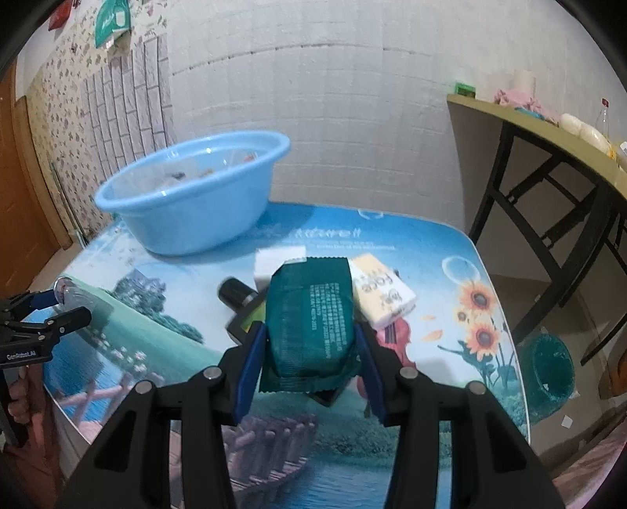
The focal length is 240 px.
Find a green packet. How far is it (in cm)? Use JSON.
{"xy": [312, 349], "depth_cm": 10.7}
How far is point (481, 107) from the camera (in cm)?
32.0
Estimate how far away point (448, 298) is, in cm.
19.8
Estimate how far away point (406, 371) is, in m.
0.074
